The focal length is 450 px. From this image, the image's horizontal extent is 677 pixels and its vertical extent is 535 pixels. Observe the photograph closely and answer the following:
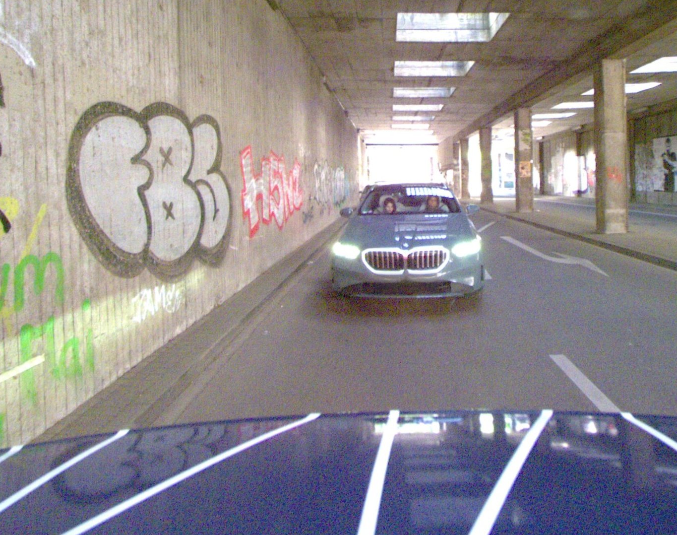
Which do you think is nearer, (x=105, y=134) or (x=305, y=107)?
(x=105, y=134)

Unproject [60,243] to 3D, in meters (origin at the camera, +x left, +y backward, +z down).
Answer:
(1.75, -3.15, -0.18)

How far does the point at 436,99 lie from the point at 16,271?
55.5 feet

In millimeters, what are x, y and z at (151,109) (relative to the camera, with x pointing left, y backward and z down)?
(1665, -4111, -1421)

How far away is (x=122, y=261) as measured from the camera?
384 cm

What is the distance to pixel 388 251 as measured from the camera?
5.23 m

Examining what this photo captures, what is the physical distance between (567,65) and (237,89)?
9546 mm

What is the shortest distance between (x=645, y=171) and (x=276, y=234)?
21948 mm

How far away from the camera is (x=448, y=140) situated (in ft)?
118

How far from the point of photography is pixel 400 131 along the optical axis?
32.1 meters

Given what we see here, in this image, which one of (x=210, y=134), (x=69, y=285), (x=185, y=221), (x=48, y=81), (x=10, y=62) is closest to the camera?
(x=10, y=62)

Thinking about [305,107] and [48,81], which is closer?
[48,81]

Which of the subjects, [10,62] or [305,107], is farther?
[305,107]

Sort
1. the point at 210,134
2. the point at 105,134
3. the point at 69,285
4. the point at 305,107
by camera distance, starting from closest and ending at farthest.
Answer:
the point at 69,285 → the point at 105,134 → the point at 210,134 → the point at 305,107

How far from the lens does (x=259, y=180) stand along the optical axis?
743 centimetres

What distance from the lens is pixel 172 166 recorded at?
4.53 metres

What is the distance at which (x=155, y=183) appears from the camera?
4261mm

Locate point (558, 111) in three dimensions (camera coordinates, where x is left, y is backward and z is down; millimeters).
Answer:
(-11104, -20645, -7720)

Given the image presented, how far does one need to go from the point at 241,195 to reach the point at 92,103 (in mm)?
3282

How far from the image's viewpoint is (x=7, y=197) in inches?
108

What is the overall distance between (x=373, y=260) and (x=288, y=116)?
17.6ft

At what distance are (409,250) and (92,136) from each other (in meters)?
3.27

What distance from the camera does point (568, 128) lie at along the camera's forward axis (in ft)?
96.4
